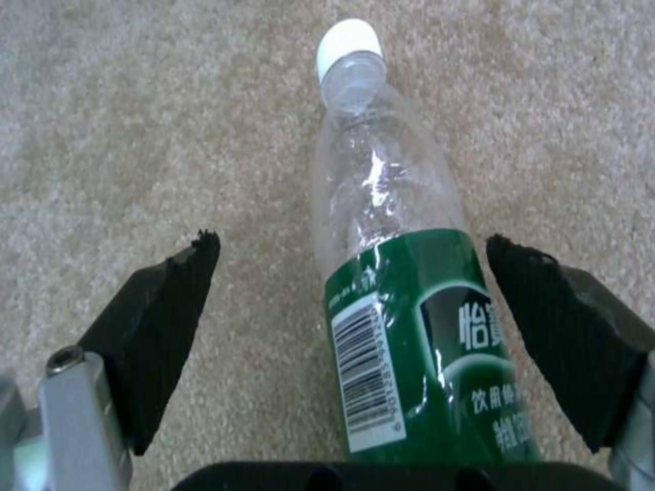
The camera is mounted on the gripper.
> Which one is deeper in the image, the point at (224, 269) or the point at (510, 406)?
the point at (224, 269)
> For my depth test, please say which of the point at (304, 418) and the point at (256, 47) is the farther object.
the point at (256, 47)
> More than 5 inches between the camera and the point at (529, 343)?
nope
